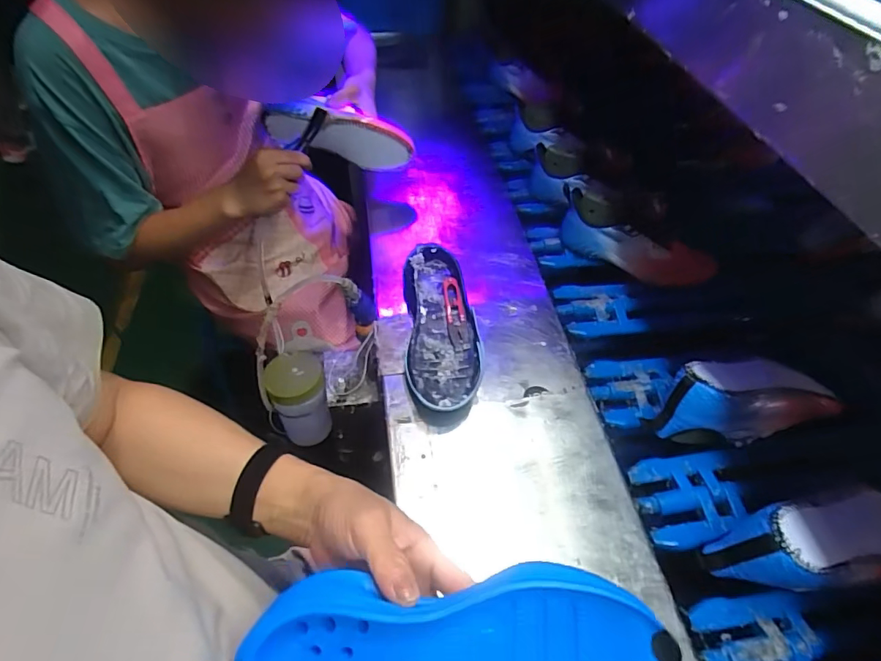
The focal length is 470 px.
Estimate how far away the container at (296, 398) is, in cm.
63.5
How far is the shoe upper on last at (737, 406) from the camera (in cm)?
54.6
